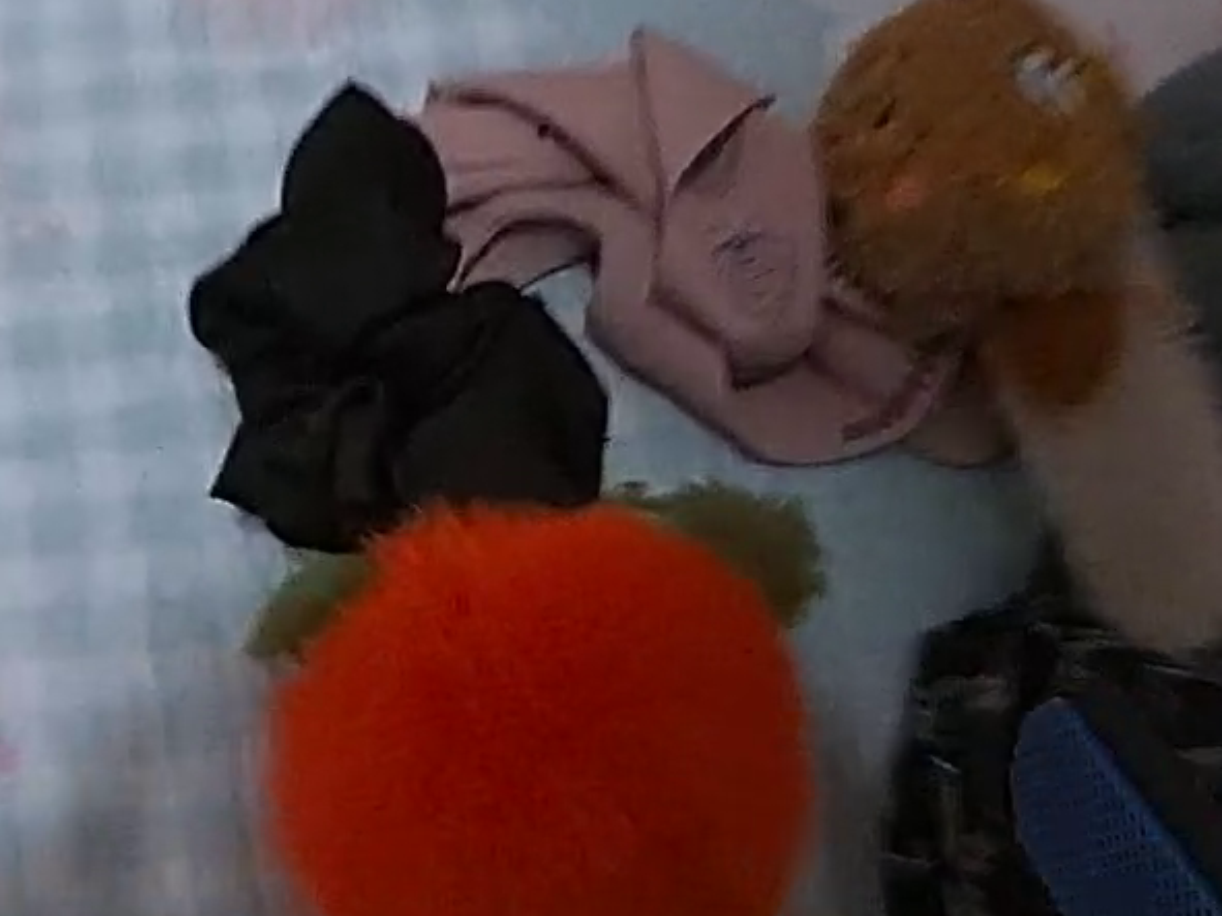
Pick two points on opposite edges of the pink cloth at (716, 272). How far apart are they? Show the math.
Actual size ≈ 5.2 cm
Edge pixels: (650, 382), (802, 131)
Apparent size = √((802 − 650)² + (382 − 131)²) = 293 px
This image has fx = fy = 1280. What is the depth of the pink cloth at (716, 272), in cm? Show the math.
Distance from the camera = focal length × actual size / apparent size = 1280 × 5.2 / 293 = 22.7 cm
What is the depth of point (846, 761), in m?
0.199
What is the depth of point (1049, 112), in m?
0.191
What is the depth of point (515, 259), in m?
0.234
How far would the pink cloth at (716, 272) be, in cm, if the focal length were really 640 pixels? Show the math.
Distance from the camera = focal length × actual size / apparent size = 640 × 5.2 / 293 = 11.4 cm
